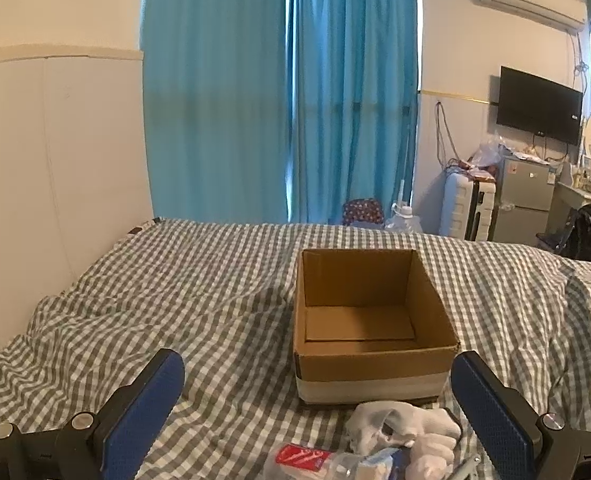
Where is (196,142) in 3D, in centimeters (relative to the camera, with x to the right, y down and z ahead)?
(-38.8, -38.2, 118.6)

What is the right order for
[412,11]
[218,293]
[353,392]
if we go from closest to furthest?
[353,392] → [218,293] → [412,11]

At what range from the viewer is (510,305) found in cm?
47.2

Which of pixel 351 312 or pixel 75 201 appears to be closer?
pixel 351 312

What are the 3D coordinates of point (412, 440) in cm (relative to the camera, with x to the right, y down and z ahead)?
(11.7, 20.5, 27.2)

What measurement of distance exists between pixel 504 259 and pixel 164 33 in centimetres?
116.8

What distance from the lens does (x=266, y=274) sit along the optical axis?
0.629 m

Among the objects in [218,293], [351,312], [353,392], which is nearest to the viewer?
[353,392]

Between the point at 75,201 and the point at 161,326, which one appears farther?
the point at 75,201

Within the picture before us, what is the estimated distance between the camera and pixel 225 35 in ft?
4.031

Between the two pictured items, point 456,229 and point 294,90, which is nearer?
point 456,229

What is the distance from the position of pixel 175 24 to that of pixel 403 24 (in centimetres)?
172.0

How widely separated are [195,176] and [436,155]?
1.660 m

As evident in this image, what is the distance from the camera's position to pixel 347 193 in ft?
8.031

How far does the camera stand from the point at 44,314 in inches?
17.66

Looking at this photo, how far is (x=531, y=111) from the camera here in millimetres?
1685

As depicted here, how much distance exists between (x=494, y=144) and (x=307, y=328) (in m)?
2.065

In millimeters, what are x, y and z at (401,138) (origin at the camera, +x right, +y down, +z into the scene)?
(756, -742, 2190)

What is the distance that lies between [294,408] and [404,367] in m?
0.145

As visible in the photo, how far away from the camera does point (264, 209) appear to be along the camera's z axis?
1.990 meters

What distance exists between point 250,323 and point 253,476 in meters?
0.240

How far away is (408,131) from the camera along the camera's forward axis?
2147mm

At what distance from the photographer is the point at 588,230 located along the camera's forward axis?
1.010 metres
